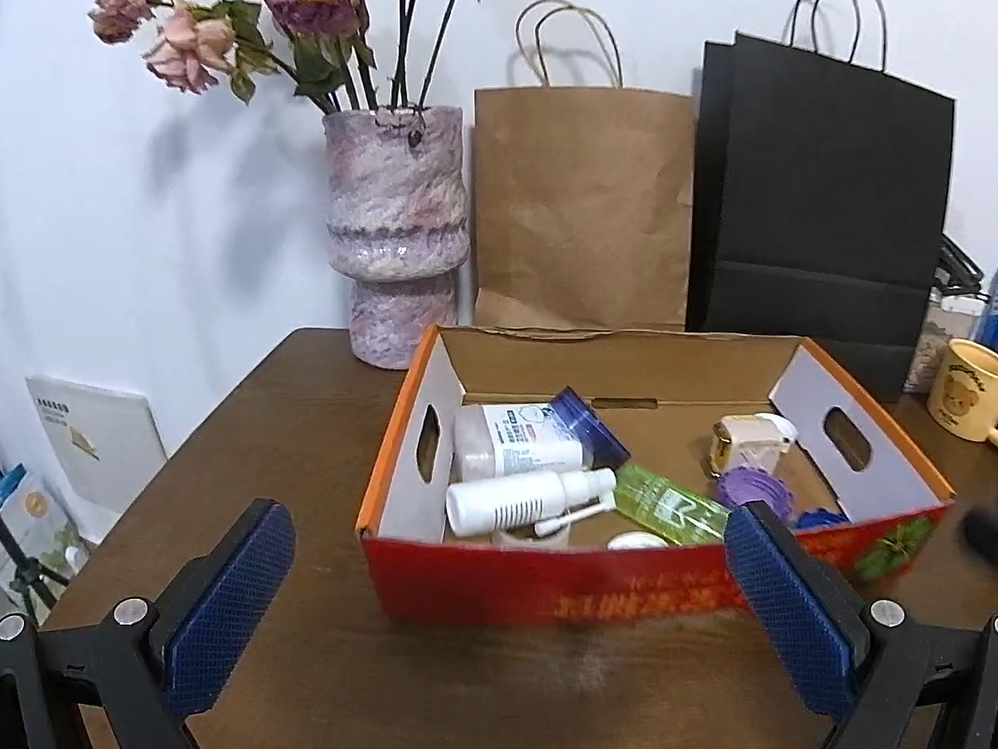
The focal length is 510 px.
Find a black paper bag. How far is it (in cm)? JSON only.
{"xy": [826, 210], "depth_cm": 37.1}
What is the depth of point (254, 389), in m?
0.438
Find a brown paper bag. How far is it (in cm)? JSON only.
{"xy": [583, 177], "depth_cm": 43.1}
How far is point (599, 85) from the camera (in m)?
0.446
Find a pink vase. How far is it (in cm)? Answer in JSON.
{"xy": [398, 206], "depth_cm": 39.3}
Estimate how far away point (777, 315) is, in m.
0.413
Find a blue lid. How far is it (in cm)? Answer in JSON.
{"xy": [605, 449], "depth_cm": 31.2}
